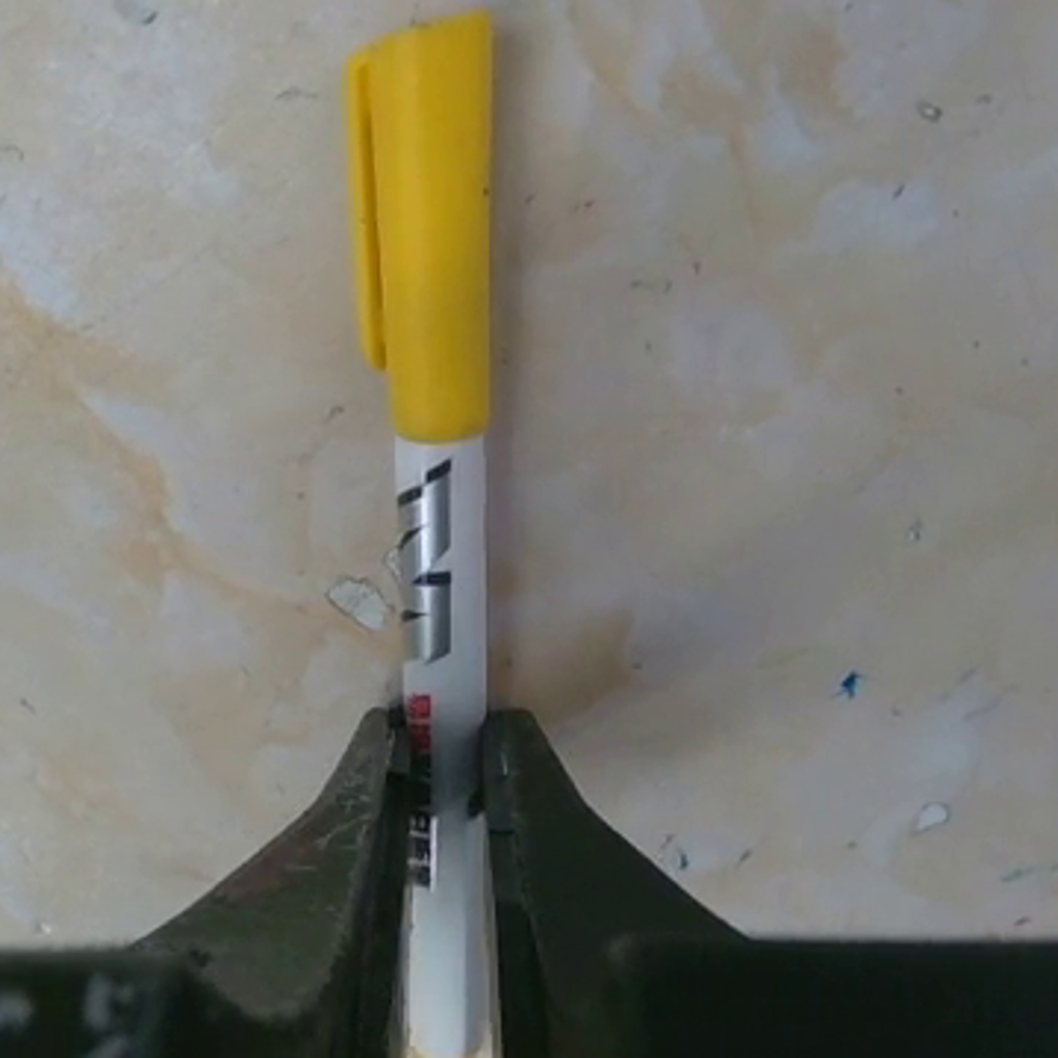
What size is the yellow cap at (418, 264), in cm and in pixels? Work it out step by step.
Physical size: about 4.1 cm
Edge pixels: (418, 27), (418, 440)
Apparent size = 440 - 27 = 413 px
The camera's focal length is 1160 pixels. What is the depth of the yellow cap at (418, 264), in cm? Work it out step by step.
Depth = focal length * physical size / apparent size = 1160 * 4.1 / 413 = 11.5 cm
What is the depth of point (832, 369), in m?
0.131
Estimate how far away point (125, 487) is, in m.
0.136
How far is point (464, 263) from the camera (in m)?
0.117
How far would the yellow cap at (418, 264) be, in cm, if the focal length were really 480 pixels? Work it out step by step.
Depth = focal length * physical size / apparent size = 480 * 4.1 / 413 = 4.8 cm
